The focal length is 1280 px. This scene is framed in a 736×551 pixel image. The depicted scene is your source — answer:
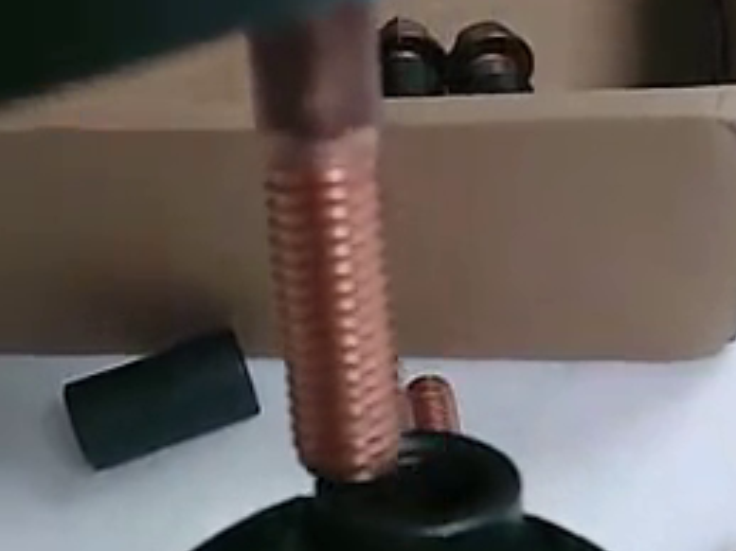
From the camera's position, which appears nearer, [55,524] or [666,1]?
[55,524]

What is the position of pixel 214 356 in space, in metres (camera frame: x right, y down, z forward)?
(-0.029, 0.015, 0.243)

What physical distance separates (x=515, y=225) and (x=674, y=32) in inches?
4.17

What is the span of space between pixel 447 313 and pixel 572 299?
24mm

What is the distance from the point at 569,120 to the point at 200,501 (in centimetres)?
10.0

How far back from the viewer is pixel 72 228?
0.24 meters

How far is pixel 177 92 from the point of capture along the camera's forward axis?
0.32 meters

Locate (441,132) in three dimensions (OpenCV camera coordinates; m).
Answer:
(0.012, -0.023, 0.206)

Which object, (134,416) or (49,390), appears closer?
(134,416)

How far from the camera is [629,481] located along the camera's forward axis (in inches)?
8.97

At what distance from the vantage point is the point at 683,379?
0.791ft

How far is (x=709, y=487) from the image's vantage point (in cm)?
22.4

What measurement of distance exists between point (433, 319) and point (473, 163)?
4.3 centimetres

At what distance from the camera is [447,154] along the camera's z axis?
8.28 inches

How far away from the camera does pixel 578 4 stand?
1.039 ft

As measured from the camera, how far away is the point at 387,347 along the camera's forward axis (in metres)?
0.11

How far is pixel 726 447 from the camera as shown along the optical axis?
0.752ft

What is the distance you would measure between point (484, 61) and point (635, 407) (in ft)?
0.29

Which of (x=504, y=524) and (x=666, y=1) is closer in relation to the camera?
(x=504, y=524)

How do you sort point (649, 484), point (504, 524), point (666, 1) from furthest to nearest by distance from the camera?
1. point (666, 1)
2. point (649, 484)
3. point (504, 524)

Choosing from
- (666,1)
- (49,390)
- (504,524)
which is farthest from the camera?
(666,1)

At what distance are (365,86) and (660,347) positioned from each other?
0.15 meters

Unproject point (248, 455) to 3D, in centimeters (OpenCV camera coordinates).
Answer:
(-2.3, 3.5, 24.6)
